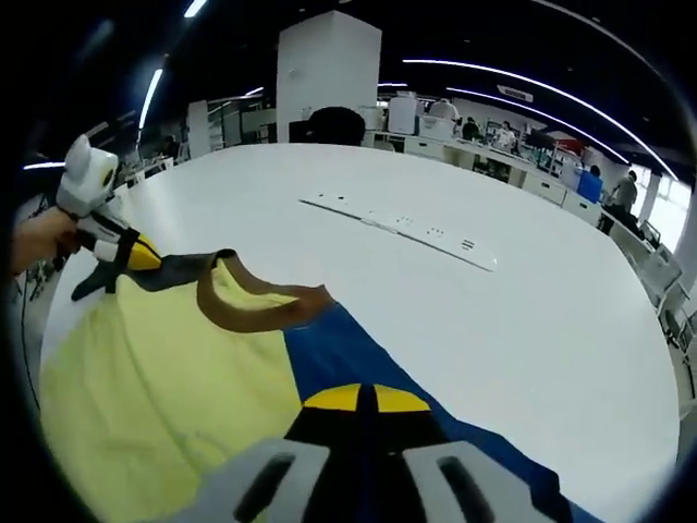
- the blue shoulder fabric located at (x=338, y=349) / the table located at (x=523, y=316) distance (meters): 0.16
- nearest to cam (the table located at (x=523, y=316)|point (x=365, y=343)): point (x=365, y=343)
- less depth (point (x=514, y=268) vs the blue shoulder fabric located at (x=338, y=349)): blue shoulder fabric located at (x=338, y=349)
